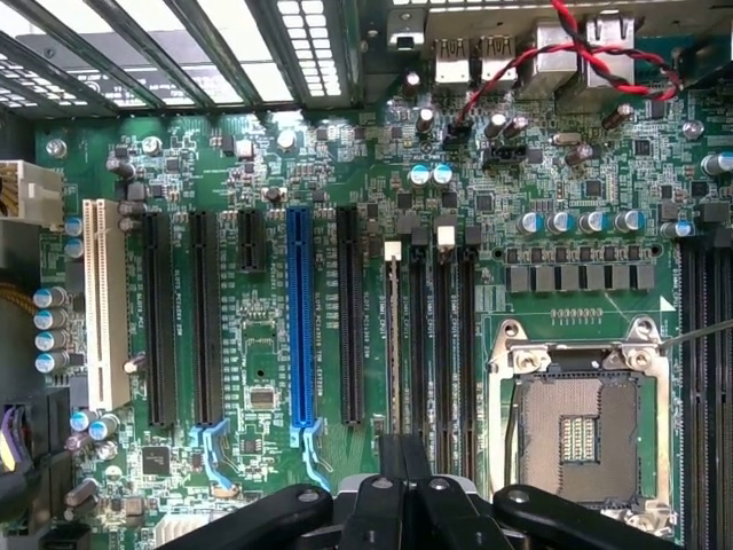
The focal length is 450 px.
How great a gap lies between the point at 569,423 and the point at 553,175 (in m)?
0.105

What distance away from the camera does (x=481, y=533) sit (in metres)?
0.081

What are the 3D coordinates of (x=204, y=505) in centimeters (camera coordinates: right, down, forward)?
(-7.1, 9.9, 19.6)

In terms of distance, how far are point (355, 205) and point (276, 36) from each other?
2.99 inches

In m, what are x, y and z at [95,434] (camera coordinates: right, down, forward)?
(-0.114, 0.065, 0.188)

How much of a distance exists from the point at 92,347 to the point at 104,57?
10.9cm

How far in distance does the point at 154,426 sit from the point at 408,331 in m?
0.118

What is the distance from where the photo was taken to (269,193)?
190 mm

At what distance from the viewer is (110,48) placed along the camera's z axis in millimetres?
142

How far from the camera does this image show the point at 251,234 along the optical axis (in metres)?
0.184

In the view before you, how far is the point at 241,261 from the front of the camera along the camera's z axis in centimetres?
18.4

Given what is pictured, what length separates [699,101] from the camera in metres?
0.188

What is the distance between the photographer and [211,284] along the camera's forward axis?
0.187 metres

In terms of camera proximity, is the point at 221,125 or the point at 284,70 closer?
the point at 284,70

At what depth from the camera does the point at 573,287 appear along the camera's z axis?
0.184m

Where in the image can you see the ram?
(395, 344)

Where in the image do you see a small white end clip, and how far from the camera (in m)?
[393, 249], 0.172 m

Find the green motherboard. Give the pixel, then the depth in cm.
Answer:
[262, 185], 19.3 cm

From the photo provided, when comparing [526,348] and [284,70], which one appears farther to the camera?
[526,348]
